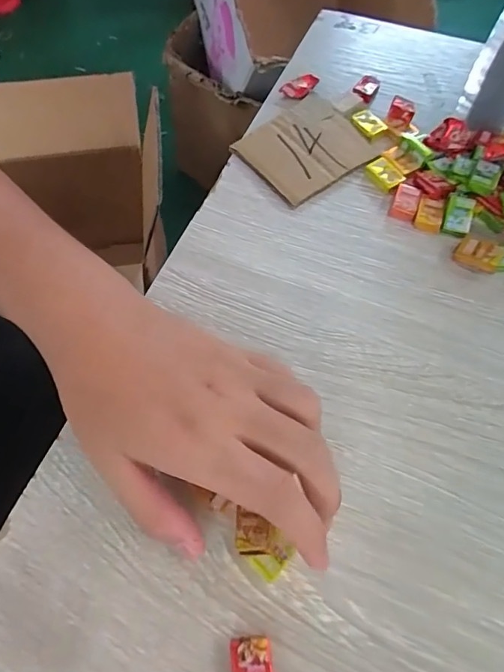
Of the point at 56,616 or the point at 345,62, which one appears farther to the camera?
the point at 345,62

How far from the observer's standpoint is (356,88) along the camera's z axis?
1.195 ft

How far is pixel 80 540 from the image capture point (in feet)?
0.746

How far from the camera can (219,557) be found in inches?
9.00

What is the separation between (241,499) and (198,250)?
0.564 ft

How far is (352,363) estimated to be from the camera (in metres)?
0.275

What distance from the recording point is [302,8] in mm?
1019

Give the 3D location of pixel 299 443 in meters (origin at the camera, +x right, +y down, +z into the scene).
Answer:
(0.021, 0.046, 0.205)

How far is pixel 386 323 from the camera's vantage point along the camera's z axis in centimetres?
28.7

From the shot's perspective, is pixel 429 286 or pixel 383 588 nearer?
pixel 383 588

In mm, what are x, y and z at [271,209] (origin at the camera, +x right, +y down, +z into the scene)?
(14, -93, 323)

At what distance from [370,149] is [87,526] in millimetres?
314

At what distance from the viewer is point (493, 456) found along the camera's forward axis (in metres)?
0.255

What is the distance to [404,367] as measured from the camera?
27.5cm

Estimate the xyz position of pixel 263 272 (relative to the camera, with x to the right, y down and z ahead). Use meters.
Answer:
(0.008, -0.044, 0.300)

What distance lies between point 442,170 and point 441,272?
8.4 centimetres

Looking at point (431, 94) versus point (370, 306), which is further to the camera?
point (431, 94)

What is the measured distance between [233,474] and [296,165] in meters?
0.234

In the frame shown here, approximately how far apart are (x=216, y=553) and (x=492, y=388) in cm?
17.7

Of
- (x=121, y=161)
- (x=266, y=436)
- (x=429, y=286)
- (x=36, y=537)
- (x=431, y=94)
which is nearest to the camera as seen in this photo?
(x=266, y=436)

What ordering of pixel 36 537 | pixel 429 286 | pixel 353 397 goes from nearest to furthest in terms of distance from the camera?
pixel 36 537, pixel 353 397, pixel 429 286

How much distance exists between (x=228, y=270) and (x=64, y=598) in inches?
7.83

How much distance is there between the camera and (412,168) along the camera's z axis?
328 mm
